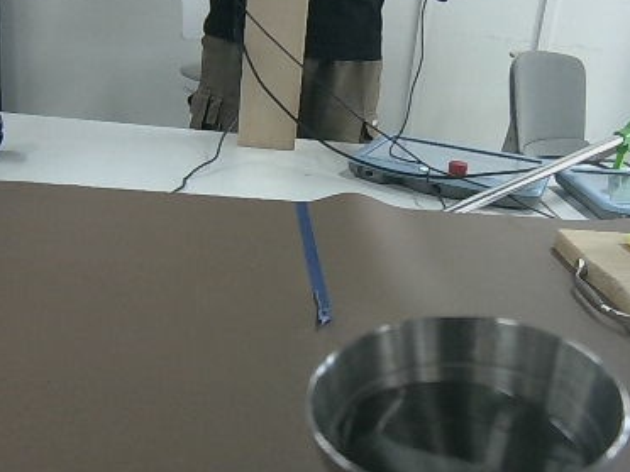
Report the depth value at pixel [576, 132]. [cm] Round it. Spell it out.
=> Two hundred twenty-four centimetres
Answer this for the image: pixel [66, 163] closer to the camera than pixel [51, 320]? Answer yes or no.
=> No
What is the depth separation between pixel [270, 254] and pixel [312, 173], the farther of the two? [cm] Round it. Spell it out.
=> Fifty-nine centimetres
Estimate the distance between the camera and pixel [251, 19]. [cm] Round it. Spell it out.
=> One hundred twenty-three centimetres
Please report the distance between the lens and pixel [581, 192]. [cm] Round it. Spell it out.
=> One hundred sixteen centimetres
What's the as-the-crow-flies distance from pixel [51, 320] to pixel [312, 173]? [cm] Round it. Spell it out.
=> Seventy-four centimetres
